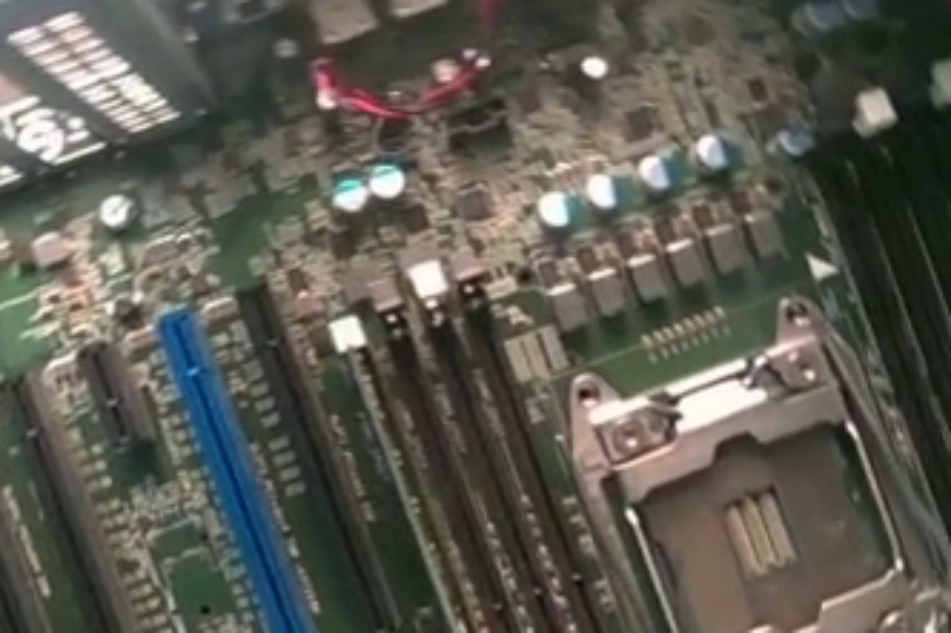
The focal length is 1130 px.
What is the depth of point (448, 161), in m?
0.281
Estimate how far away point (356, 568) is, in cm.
26.9
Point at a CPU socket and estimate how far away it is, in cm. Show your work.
Pixel: (751, 511)
Edges: (622, 580), (905, 478)
Size in the image = sqrt((905 - 622)^2 + (580 - 478)^2) = 301 px
Real size: about 7.6 cm
Depth = focal length * real size / size in the image = 1130 * 7.6 / 301 = 28.5 cm
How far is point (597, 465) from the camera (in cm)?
28.0
